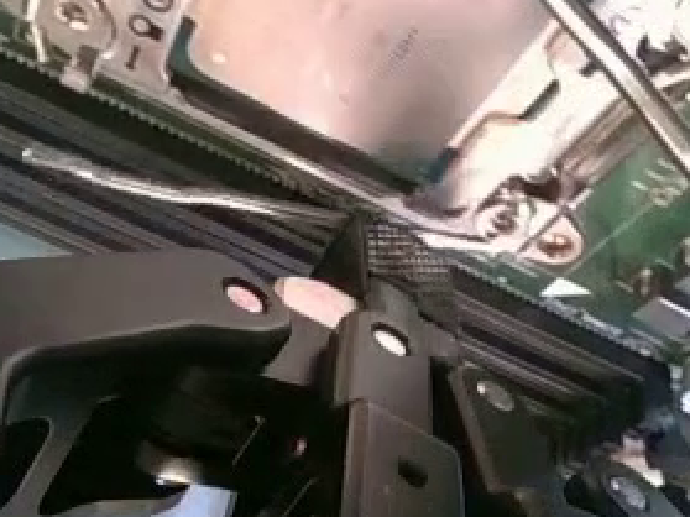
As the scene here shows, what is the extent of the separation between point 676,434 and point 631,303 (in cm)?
2.6

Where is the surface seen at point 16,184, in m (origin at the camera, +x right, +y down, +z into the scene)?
(-0.057, -0.013, 0.172)

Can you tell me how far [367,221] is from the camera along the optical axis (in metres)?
0.15

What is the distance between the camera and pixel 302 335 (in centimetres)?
12.0

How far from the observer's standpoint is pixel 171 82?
0.467ft

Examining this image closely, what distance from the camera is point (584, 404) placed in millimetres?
187

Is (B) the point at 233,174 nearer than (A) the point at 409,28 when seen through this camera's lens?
No

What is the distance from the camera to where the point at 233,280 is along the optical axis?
4.66 inches

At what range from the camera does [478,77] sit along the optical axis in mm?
130

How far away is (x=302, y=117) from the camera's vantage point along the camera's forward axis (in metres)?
0.14

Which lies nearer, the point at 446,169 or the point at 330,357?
the point at 330,357

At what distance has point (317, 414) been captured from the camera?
0.11 metres

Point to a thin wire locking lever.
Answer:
(169,191)

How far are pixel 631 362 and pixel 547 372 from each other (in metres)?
0.01

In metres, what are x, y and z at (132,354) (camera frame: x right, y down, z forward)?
(-0.021, 0.010, 0.097)

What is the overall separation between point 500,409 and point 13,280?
6.2 cm

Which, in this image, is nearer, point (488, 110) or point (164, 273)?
point (164, 273)

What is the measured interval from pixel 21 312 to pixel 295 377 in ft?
0.11
